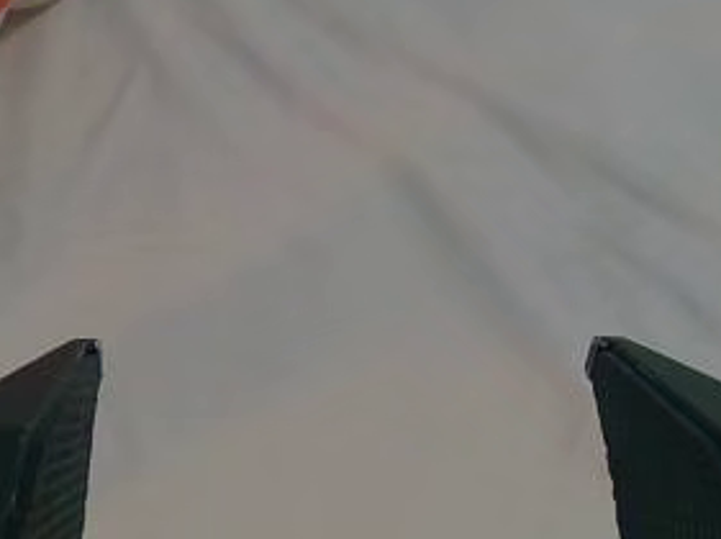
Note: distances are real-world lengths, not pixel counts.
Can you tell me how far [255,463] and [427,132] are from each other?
0.687 ft

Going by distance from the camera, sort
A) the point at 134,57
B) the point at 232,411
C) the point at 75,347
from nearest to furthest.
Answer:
the point at 75,347 → the point at 232,411 → the point at 134,57

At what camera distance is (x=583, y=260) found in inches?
20.41

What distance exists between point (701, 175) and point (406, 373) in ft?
0.698

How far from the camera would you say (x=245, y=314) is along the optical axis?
1.501 ft

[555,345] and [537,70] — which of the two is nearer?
[555,345]

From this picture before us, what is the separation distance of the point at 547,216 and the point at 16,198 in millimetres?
257

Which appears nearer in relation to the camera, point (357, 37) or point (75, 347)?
point (75, 347)

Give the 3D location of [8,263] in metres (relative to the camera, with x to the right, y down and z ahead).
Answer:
(-0.154, -0.003, 0.442)

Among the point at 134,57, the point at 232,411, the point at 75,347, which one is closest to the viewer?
the point at 75,347

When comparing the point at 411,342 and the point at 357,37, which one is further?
the point at 357,37

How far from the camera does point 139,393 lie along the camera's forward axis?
0.422 meters

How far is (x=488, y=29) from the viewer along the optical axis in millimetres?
600

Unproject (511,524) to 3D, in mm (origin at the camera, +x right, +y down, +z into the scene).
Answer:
(60, 102, 431)

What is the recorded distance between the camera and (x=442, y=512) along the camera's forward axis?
427 millimetres

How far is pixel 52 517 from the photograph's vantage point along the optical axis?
0.281ft

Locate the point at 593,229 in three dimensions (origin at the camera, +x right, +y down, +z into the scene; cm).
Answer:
(11.4, -2.0, 53.1)

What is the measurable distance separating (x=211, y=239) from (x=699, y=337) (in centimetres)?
23.1

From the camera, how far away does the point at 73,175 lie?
47.9cm

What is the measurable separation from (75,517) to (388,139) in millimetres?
451

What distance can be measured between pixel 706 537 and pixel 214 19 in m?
0.511

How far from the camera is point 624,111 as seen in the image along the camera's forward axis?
22.97 inches

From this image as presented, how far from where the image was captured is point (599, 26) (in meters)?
0.620
